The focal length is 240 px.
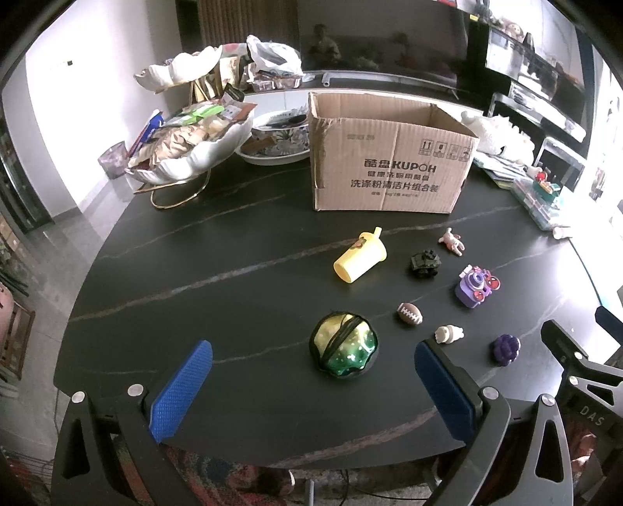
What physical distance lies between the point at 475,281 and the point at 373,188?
0.188 m

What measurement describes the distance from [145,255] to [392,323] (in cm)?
38.4

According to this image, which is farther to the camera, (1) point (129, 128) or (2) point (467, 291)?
(1) point (129, 128)

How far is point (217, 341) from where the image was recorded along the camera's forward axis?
0.246 meters

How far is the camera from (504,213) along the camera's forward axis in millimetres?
362

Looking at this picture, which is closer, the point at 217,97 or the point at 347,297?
the point at 347,297

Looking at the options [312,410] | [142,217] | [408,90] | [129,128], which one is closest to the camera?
[312,410]

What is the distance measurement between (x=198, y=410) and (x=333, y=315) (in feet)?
0.571

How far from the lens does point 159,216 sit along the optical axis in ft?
1.269

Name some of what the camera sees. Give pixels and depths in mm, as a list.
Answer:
- yellow cup (359, 261): 268 mm
- football (409, 313): 240 mm
- patterned dish (273, 144): 434 mm
- black table (195, 292): 285 mm
- green tank (425, 265): 273 mm
- open cardboard box (389, 164): 282 mm

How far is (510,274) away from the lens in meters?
0.279

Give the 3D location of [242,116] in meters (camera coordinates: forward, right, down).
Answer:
(0.353, -0.123, -0.275)

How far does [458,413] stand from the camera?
62 millimetres

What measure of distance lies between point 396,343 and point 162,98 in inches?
138.12

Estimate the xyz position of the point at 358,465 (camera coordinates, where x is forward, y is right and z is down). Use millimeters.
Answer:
(167, 44, 182)

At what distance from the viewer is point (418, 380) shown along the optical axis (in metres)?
0.213

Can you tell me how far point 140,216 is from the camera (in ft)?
1.296

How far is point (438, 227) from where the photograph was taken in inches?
13.26
